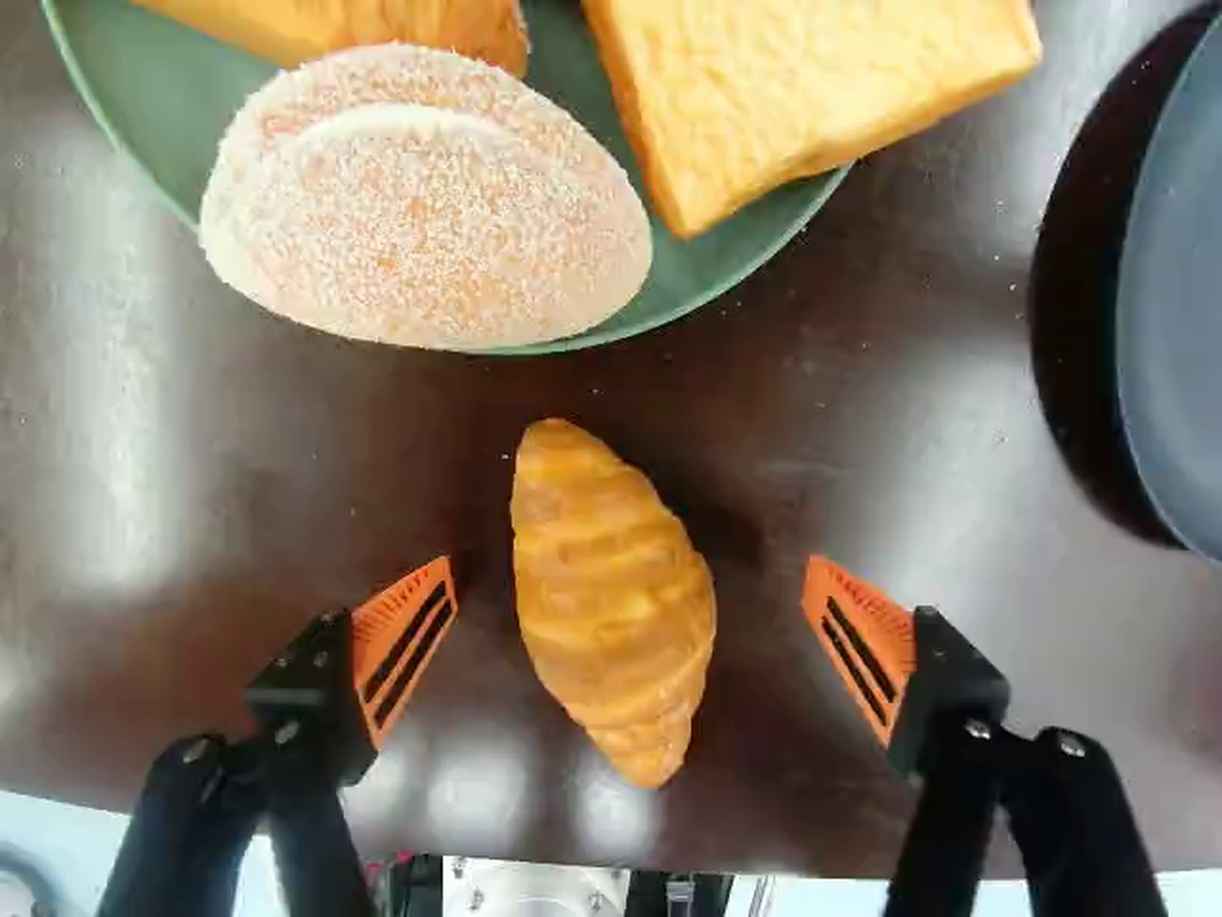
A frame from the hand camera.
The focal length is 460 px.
Q1. closer one? the croissant at x=611, y=602 / the sugared bun at x=430, y=201
A) the croissant
B) the sugared bun
A1. B) the sugared bun

Q2. For a two-finger grasp, how wide is the croissant at x=611, y=602?
A) 13.3 centimetres
B) 25.8 centimetres
C) 6.9 centimetres
A2. C) 6.9 centimetres

Q3. Pick the farther one: the bread slice at x=802, y=86 or the bench at x=251, y=461.
A) the bench
B) the bread slice
A3. A) the bench

Q4. What's the range from the camera to the green plate at x=140, y=119?
A) 27.8 centimetres
B) 12.4 centimetres
C) 18.6 centimetres
A4. B) 12.4 centimetres

